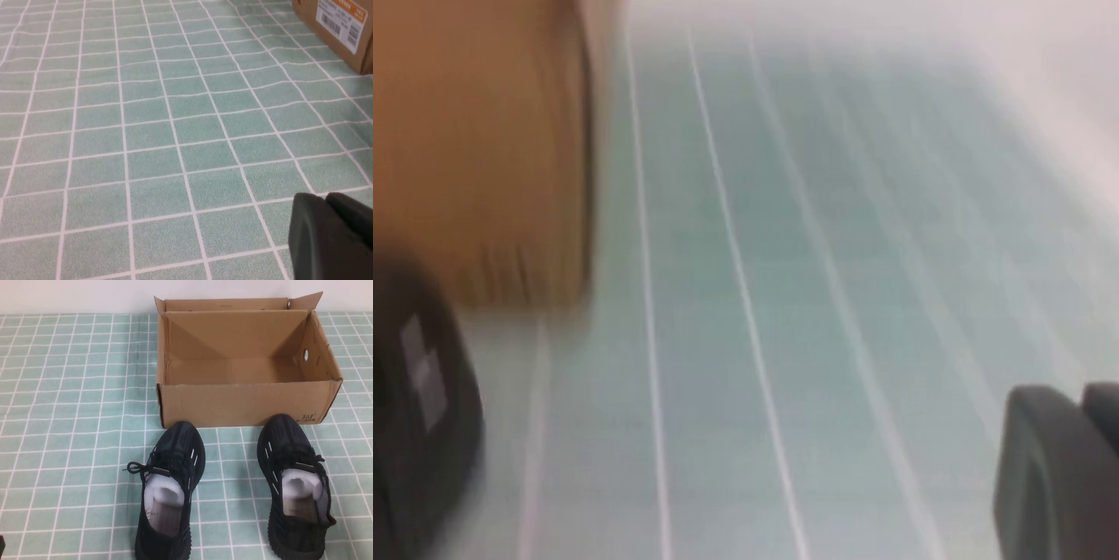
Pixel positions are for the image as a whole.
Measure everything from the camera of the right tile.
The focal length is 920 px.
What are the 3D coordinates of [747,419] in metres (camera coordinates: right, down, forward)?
(0.001, 0.058, 0.383)

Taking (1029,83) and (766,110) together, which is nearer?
(766,110)

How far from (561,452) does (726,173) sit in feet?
0.87

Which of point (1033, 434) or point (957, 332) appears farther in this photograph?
point (957, 332)

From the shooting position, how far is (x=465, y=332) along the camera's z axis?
0.41 meters

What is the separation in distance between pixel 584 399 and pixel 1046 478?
0.990ft

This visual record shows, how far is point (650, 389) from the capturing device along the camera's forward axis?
0.39m

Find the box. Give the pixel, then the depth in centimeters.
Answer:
(409,101), 34.6 centimeters

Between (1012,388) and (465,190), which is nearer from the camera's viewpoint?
(465,190)

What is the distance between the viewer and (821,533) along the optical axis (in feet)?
1.10

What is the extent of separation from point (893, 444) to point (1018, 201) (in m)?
0.26

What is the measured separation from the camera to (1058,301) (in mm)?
490

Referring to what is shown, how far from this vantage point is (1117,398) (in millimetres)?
113

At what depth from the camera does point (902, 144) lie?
64.5 cm

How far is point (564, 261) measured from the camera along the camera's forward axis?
0.39m

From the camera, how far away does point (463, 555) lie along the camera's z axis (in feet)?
1.02

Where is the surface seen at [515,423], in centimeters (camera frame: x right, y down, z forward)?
(-9.1, 5.7, 36.7)

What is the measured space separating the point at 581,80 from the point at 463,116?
0.05m
